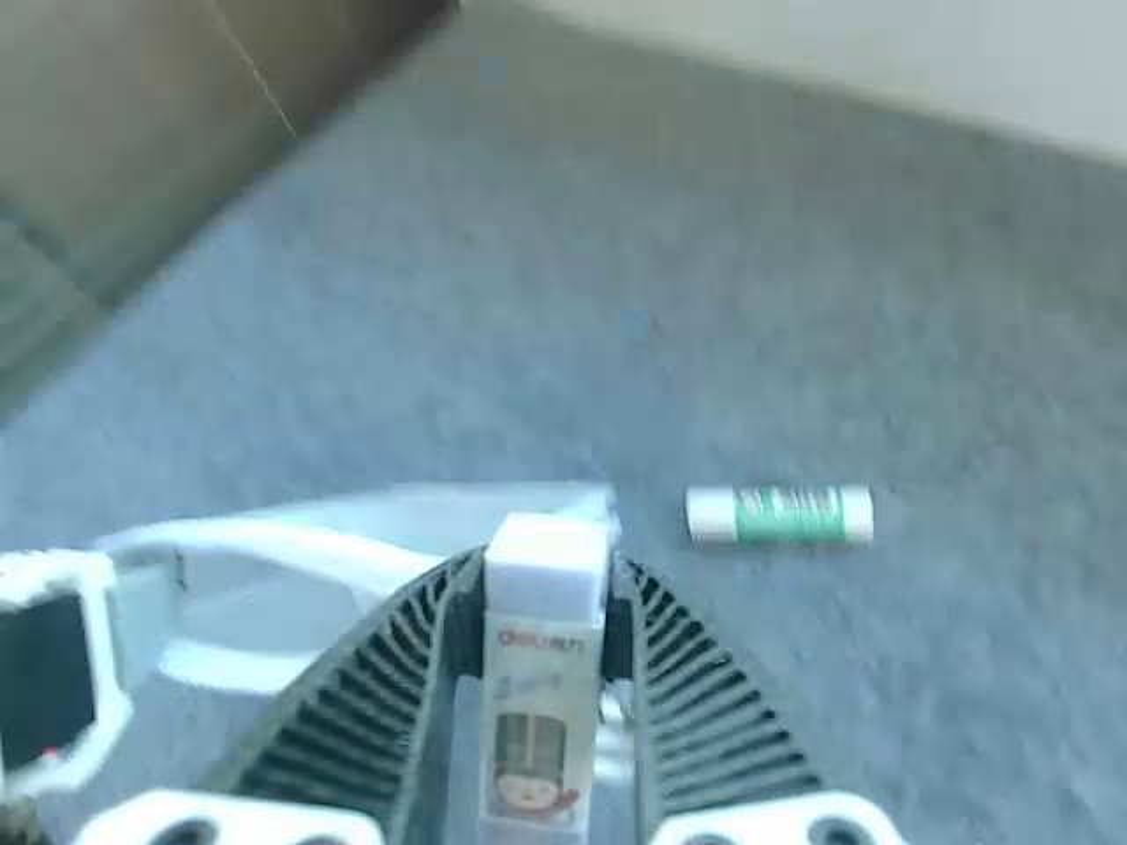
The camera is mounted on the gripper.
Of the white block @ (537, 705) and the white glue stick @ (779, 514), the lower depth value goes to the white block.
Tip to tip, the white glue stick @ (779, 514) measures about 8 centimeters.
